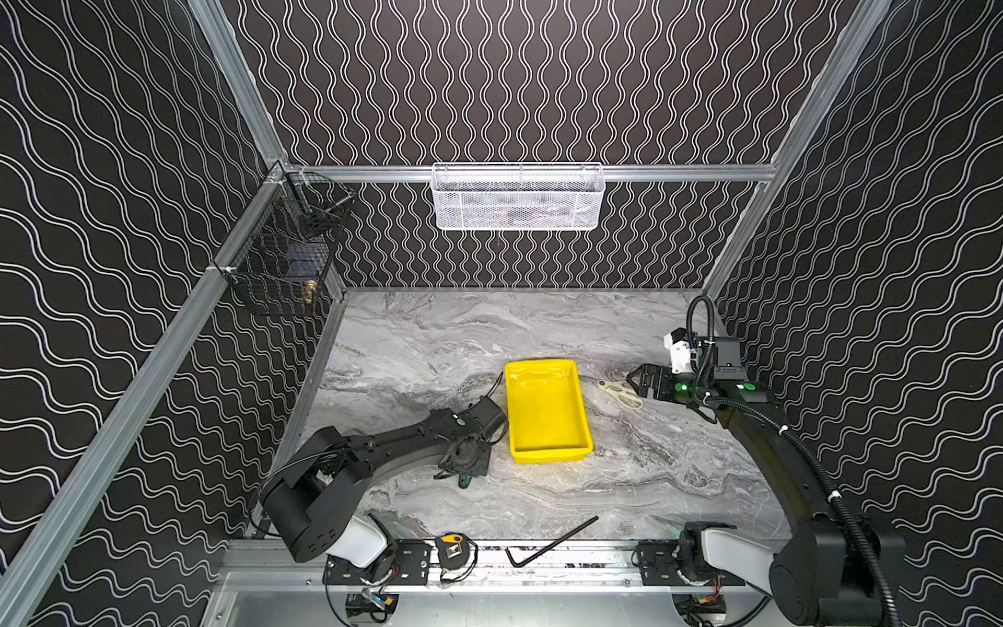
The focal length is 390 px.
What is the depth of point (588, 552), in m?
0.779
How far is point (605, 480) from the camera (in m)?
0.866
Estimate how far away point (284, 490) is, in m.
0.455
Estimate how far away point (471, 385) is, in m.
1.014
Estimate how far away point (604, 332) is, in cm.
113.3
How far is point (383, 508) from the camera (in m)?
0.826
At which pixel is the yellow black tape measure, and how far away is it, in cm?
(453, 548), 74.9 cm
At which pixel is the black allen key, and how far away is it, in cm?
(560, 539), 78.3 cm
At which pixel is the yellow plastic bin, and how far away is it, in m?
(548, 417), 0.940 m
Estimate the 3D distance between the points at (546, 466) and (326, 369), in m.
0.631
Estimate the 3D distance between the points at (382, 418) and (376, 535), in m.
0.375
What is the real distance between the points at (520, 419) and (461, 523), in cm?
26.1
